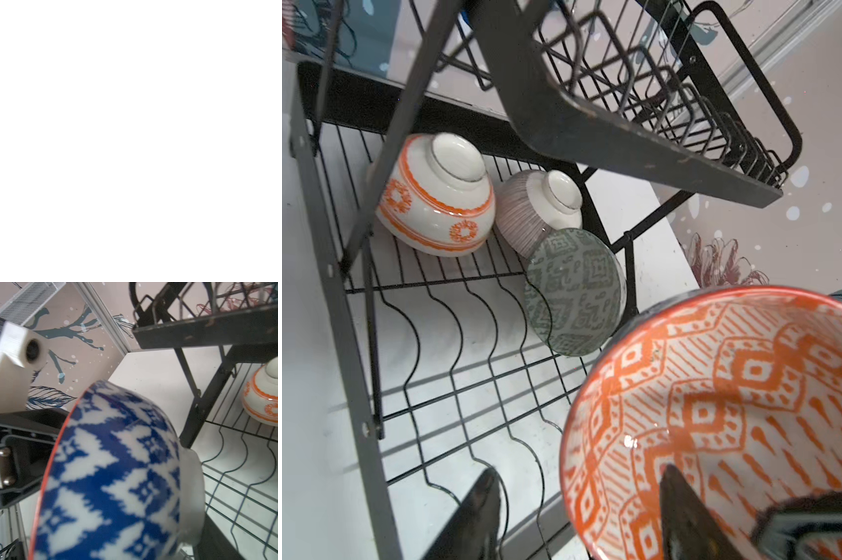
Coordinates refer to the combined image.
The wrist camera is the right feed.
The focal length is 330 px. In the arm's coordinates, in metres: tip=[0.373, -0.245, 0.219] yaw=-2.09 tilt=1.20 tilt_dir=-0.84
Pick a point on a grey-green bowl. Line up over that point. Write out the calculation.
Grey-green bowl: pixel (572, 292)
Spot straight below the gripper: (382, 520)
Gap right in the picture ≈ 0.106 m
Gap up in the picture ≈ 0.180 m
Picture right, in the arm's axes = (cos(yaw), sin(yaw)) = (cos(-2.09), sin(-2.09)) = (-0.496, -0.868)
Picture up, in the arm's axes = (-sin(yaw), cos(yaw)) = (0.868, -0.496)
Move = gap right · picture right + gap up · picture up = 0.106 · (-0.496, -0.868) + 0.180 · (0.868, -0.496) = (0.104, -0.181) m
Target = tip + move = (0.373, -0.245) + (0.104, -0.181) = (0.477, -0.426) m
Distance to move = √(0.104² + (-0.181)²) = 0.209 m
Lined up to begin with (within 0.02 m)? 0.209 ≥ 0.02, so no
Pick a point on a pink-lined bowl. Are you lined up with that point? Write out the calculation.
Pink-lined bowl: pixel (536, 211)
Spot straight below the gripper: (382, 520)
Gap right in the picture ≈ 0.053 m
Gap up in the picture ≈ 0.249 m
Picture right, in the arm's axes = (cos(yaw), sin(yaw)) = (cos(-2.09), sin(-2.09)) = (-0.496, -0.868)
Picture up, in the arm's axes = (-sin(yaw), cos(yaw)) = (0.868, -0.496)
Move = gap right · picture right + gap up · picture up = 0.053 · (-0.496, -0.868) + 0.249 · (0.868, -0.496) = (0.190, -0.170) m
Target = tip + move = (0.373, -0.245) + (0.190, -0.170) = (0.563, -0.415) m
Distance to move = √(0.190² + (-0.170)²) = 0.255 m
Lined up (within 0.02 m)? 0.255 ≥ 0.02, so no
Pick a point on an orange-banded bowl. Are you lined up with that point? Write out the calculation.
Orange-banded bowl: pixel (435, 206)
Spot straight below the gripper: (382, 520)
Gap right in the picture ≈ -0.038 m, after correcting for the viewing angle (in raw pixels, the point is right of the landing spot)
Gap up in the picture ≈ 0.197 m
Picture right, in the arm's axes = (cos(yaw), sin(yaw)) = (cos(-2.09), sin(-2.09)) = (-0.496, -0.868)
Picture up, in the arm's axes = (-sin(yaw), cos(yaw)) = (0.868, -0.496)
Move = gap right · picture right + gap up · picture up = -0.038 · (-0.496, -0.868) + 0.197 · (0.868, -0.496) = (0.190, -0.065) m
Target = tip + move = (0.373, -0.245) + (0.190, -0.065) = (0.563, -0.310) m
Distance to move = √(0.190² + (-0.065)²) = 0.201 m
Lined up (within 0.02 m)? 0.201 ≥ 0.02, so no
